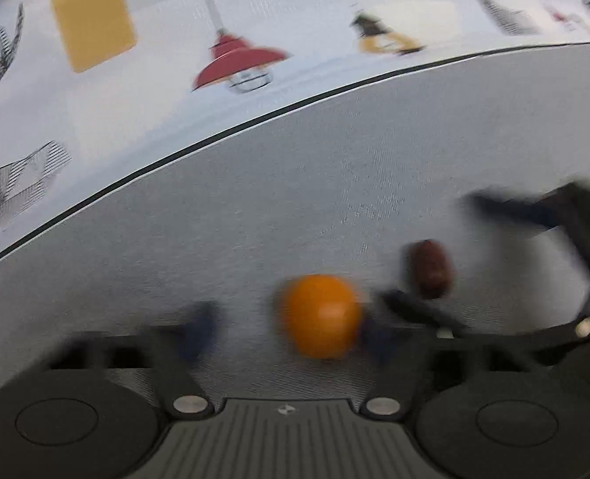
The camera sees the small orange fruit at <321, 316> at a depth of 136 mm.
Measured from the camera, the spot at <217, 229> is 176 mm away.
The distance of the spot at <274, 73> from the small orange fruit at <321, 316> is about 186 mm.
From the camera's viewpoint, the closer of the spot at <421, 179> and the spot at <274, 73> is the spot at <421, 179>.
The spot at <337, 50> sits deeper in the scene than the spot at <308, 176>, by 51 mm.
In camera coordinates, the spot at <331, 249> has a depth of 172 mm.
The spot at <494, 347> lies at roughly 81 mm from the camera.
